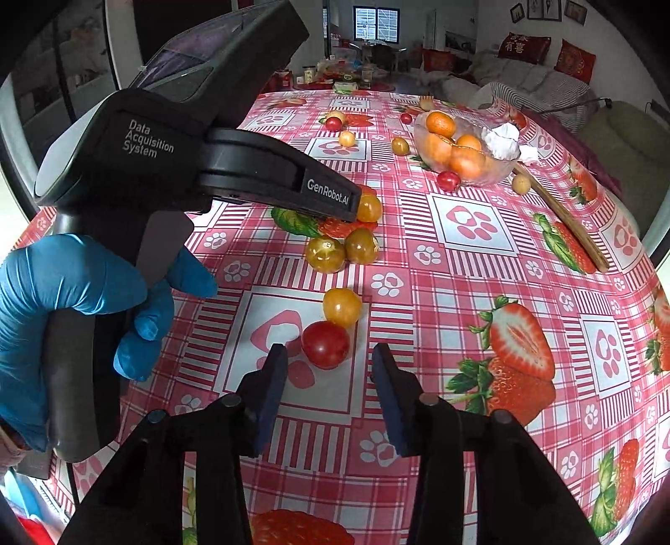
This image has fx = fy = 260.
Q: checking depth order, the yellow tomato near <341, 307> or the spot at pixel <480, 221> nearer the camera?
A: The yellow tomato near <341, 307>.
Q: Which is further off, the spot at pixel <374, 467> or the spot at pixel <492, 328>?
A: Farther: the spot at pixel <492, 328>
Q: What's the depth of the red tomato near <325, 343> in this frame?
A: Estimated at 0.113 m.
Q: Which of these two is further from the camera: the spot at pixel <297, 87>, the spot at pixel <477, 245>?
A: The spot at pixel <297, 87> is further away.
Q: Does the spot at pixel <188, 437> appear closer to the camera than the spot at pixel <365, 392> in this picture? Reply YES or NO.
A: YES.
